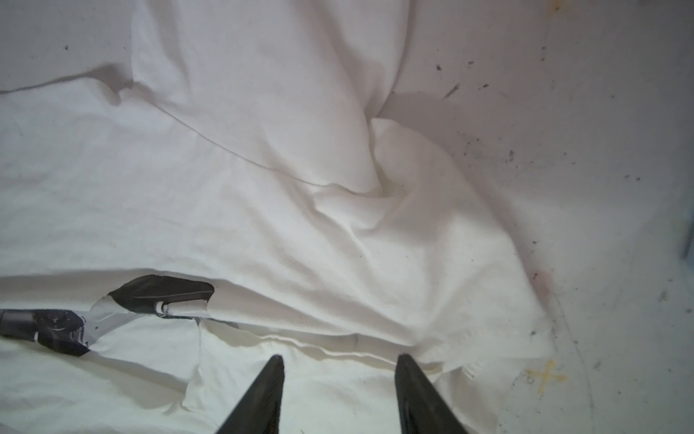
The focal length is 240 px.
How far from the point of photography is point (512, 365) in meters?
0.171

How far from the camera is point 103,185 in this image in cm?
18.4

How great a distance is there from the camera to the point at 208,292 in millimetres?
186

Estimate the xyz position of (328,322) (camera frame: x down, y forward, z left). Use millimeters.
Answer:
(65, 184, 9)

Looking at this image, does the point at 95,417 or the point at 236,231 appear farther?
the point at 95,417

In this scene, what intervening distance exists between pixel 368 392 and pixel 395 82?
8.21 inches

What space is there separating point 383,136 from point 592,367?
7.93 inches

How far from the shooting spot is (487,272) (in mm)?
158

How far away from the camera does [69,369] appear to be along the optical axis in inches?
8.70

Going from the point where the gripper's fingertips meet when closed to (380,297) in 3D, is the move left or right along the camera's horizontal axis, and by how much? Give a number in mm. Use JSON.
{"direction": "right", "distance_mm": 30}

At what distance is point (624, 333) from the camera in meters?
0.156

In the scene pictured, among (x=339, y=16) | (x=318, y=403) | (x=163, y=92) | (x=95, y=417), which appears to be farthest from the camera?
(x=95, y=417)

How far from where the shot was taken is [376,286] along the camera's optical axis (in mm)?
170

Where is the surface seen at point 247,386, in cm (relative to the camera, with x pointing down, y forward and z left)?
(12.5, 20.8, 7.9)

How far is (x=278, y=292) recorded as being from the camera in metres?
0.184

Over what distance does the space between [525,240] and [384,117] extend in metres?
0.113

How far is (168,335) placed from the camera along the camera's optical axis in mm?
210

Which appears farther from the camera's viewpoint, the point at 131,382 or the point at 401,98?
the point at 131,382

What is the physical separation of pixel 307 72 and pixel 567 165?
15.9 cm

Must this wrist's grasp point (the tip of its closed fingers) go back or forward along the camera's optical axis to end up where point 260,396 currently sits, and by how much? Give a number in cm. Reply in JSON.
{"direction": "back", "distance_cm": 2.3}

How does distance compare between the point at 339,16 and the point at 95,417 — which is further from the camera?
the point at 95,417

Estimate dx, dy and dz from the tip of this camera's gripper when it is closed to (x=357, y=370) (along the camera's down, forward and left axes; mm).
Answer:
(53, 96, -15)

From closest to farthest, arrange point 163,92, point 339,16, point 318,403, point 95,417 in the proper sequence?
point 339,16, point 163,92, point 318,403, point 95,417

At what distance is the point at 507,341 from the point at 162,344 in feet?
0.908

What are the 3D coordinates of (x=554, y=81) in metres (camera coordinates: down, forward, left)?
(-0.075, 0.131, -0.115)

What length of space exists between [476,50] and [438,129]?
0.135 ft

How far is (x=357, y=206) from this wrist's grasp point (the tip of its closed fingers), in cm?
9.2
